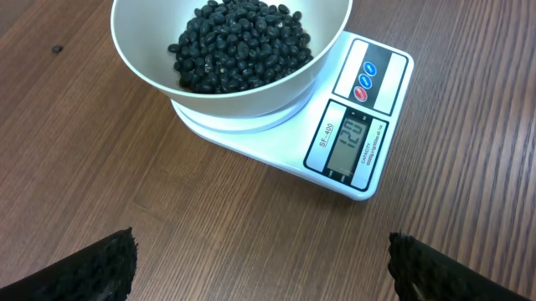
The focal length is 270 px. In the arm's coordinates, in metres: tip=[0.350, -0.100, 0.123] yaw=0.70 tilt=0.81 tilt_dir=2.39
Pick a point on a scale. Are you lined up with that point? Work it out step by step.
Scale: pixel (322, 138)
Where the gripper would land if lowered vertically: (288, 248)
Offset right in the picture ≈ 0.032 m
Offset up in the picture ≈ 0.088 m
Picture right, in the arm's axes = (cos(yaw), sin(yaw)) = (cos(0.70), sin(0.70)) = (0.765, 0.644)
Picture up, in the arm's axes = (-sin(yaw), cos(yaw)) = (-0.644, 0.765)
Move = offset right * picture right + offset up * picture up = 0.032 * (0.765, 0.644) + 0.088 * (-0.644, 0.765) = (-0.032, 0.088) m
New position = tip + move = (0.350, -0.100) + (-0.032, 0.088) = (0.318, -0.012) m
Length of the move = sqrt((-0.032)^2 + 0.088^2) = 0.094 m
Lined up (within 0.02 m)? 0.094 >= 0.02, so no
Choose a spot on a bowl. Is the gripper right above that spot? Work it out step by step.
Bowl: pixel (149, 22)
Where the gripper would land if lowered vertically: (288, 248)
Offset right in the picture ≈ -0.106 m
Offset up in the picture ≈ 0.174 m
Picture right, in the arm's axes = (cos(yaw), sin(yaw)) = (cos(0.70), sin(0.70)) = (0.765, 0.644)
Picture up, in the arm's axes = (-sin(yaw), cos(yaw)) = (-0.644, 0.765)
Move = offset right * picture right + offset up * picture up = -0.106 * (0.765, 0.644) + 0.174 * (-0.644, 0.765) = (-0.193, 0.065) m
New position = tip + move = (0.350, -0.100) + (-0.193, 0.065) = (0.157, -0.035) m
Length of the move = sqrt((-0.193)^2 + 0.065^2) = 0.204 m
Lined up (within 0.02 m)? 0.204 >= 0.02, so no
